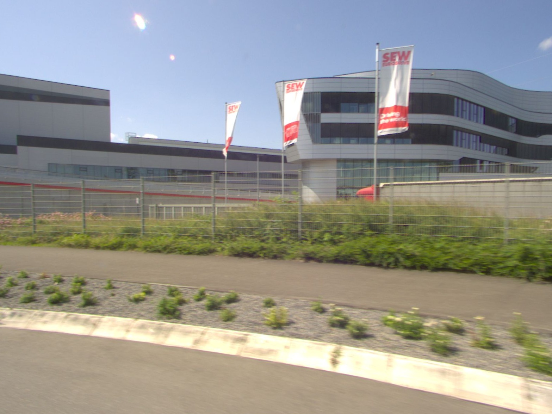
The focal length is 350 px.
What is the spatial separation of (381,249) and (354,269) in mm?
713

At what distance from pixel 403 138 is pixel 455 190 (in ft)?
87.4

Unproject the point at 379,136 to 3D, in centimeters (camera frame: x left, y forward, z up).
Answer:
(-523, 1742, 342)

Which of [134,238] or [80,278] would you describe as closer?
[80,278]

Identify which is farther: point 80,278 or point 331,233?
point 331,233

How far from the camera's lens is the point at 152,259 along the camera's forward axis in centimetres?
852

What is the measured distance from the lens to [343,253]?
755 centimetres

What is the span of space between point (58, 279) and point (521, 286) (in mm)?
8157

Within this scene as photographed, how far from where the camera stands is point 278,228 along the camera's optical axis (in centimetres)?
900

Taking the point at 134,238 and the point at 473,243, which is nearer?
the point at 473,243

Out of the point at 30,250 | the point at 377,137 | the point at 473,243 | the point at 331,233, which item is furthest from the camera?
the point at 377,137

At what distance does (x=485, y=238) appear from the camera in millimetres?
7046

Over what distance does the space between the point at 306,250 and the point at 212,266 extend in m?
2.18

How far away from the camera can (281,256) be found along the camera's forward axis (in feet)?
27.0

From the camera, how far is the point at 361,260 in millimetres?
7232

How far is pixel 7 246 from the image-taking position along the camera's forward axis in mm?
11485

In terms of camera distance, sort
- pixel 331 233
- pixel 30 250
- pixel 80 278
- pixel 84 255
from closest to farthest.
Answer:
1. pixel 80 278
2. pixel 331 233
3. pixel 84 255
4. pixel 30 250

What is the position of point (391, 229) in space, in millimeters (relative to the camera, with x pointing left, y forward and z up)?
(-2555, 7614, -473)

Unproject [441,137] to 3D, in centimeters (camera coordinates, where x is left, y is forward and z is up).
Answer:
(-2299, 4826, 926)

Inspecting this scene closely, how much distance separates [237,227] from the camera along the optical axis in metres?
9.33

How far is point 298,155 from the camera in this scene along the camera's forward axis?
49.2 metres

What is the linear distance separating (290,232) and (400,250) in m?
2.80

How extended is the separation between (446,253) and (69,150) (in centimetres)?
7112
